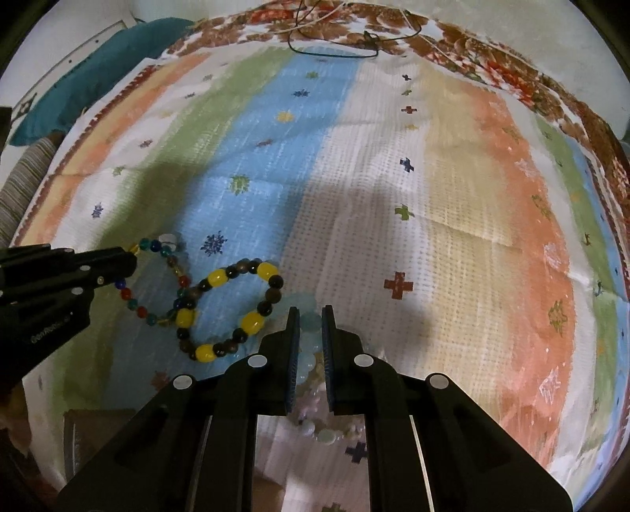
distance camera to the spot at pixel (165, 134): 10 inches
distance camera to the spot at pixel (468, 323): 6 inches
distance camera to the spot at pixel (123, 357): 5 inches
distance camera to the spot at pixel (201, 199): 8 inches
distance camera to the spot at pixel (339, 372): 3 inches
